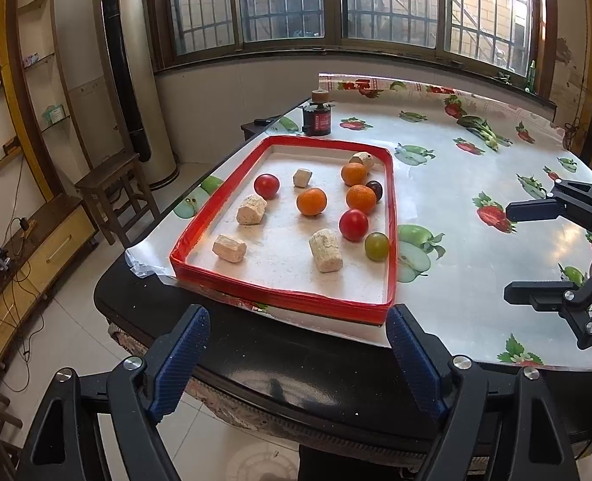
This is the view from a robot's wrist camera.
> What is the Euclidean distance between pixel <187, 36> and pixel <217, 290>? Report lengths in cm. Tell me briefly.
The distance from pixel <187, 36> to pixel <217, 290> is 225.8 cm.
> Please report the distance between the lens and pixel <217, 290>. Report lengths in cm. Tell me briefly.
The camera is separated from pixel <217, 290> by 22.3 cm.
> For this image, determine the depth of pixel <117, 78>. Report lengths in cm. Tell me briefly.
From the lens, pixel <117, 78> is about 124.1 cm away.
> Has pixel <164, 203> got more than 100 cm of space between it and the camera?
yes
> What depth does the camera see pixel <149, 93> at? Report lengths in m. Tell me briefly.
In camera coordinates, pixel <149, 93> has a depth of 1.484 m.
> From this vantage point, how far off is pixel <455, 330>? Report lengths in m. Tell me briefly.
The camera is separated from pixel <455, 330> by 0.198 m.
